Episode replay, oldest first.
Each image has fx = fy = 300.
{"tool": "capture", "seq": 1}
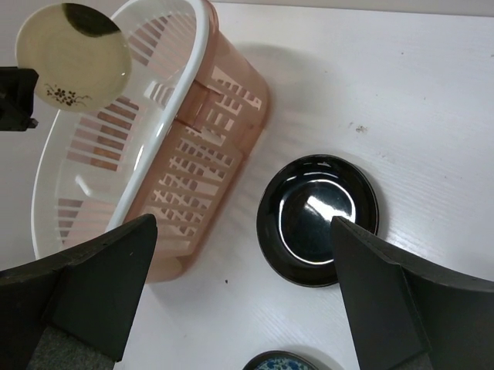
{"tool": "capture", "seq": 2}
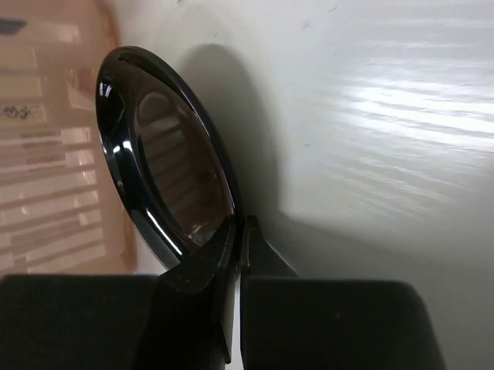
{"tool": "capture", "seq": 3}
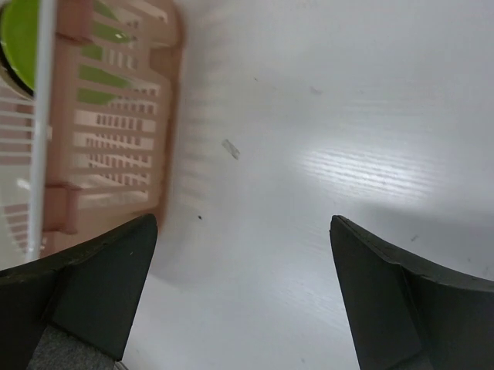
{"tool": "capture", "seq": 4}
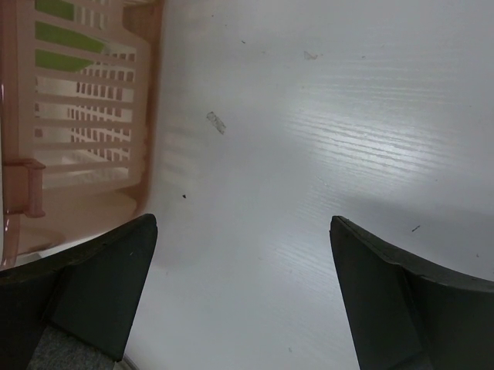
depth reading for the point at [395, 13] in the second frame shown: 7.9 cm
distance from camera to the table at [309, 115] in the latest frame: 24.3 cm
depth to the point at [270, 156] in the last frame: 26.9 cm
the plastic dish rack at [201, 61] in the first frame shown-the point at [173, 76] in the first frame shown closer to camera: the plastic dish rack at [201, 61] in the first frame shown
